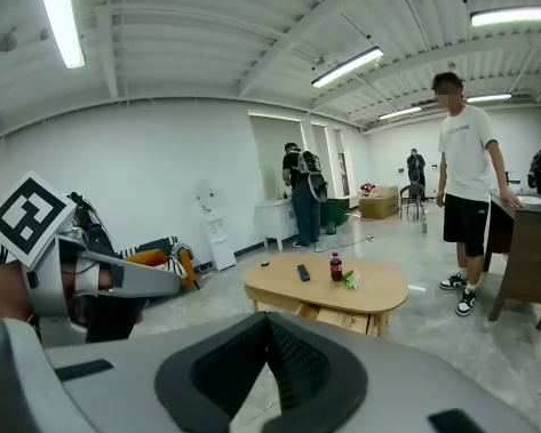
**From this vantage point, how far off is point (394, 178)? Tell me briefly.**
Approximately 5.04 m.

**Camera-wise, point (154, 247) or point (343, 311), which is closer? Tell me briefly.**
Point (343, 311).

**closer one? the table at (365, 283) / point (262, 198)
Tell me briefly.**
Should be the table at (365, 283).

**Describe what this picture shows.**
A gripper is held in front of a low wooden table in a bright, white-walled room, where a person in a white T-shirt and black shorts stands on the right and other people are further back.

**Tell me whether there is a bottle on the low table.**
Yes, there is.

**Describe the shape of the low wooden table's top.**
The tabletop is a long oval with rounded ends.

